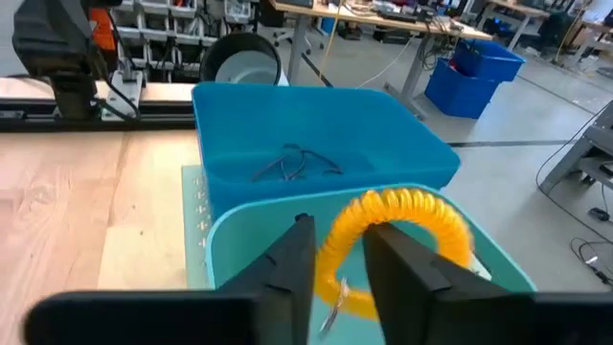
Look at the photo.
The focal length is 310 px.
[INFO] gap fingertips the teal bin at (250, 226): 7 cm.
